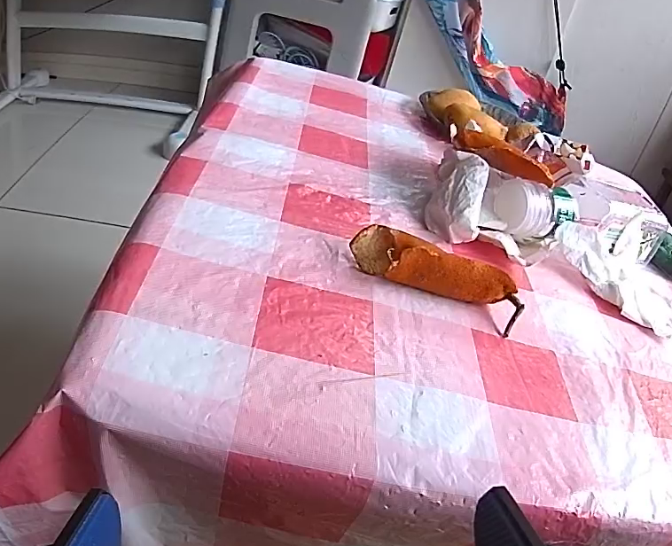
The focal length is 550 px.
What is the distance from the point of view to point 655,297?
14.91 inches

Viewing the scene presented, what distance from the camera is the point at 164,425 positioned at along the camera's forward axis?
0.628ft

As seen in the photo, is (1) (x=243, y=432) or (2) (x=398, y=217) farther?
(2) (x=398, y=217)

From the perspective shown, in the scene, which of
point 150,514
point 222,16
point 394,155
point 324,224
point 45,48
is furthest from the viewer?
point 45,48

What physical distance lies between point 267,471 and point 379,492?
0.045 meters

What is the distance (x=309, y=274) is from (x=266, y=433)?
110 mm

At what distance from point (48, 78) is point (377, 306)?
5.286ft

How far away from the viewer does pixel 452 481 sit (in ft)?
0.674

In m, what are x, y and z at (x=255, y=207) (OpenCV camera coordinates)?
(-0.048, -0.040, 0.329)

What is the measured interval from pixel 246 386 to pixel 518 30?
4.391ft

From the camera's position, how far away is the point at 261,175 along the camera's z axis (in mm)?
365

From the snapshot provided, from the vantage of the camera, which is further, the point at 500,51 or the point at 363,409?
the point at 500,51

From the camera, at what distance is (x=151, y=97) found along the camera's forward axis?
1457 mm

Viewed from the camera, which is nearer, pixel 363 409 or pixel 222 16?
pixel 363 409

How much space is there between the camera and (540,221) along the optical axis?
363 millimetres

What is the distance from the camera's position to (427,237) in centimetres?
36.1

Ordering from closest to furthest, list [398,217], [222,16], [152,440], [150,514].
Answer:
[152,440] → [150,514] → [398,217] → [222,16]

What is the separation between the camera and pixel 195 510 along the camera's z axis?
0.215m

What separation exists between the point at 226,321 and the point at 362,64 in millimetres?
1193

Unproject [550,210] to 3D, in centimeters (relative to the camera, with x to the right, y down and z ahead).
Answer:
(15.0, -4.7, 36.4)

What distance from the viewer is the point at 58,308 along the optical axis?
793mm

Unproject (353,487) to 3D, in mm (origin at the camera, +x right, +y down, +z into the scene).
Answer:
(7, 82, 198)

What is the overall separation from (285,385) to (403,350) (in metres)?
0.068
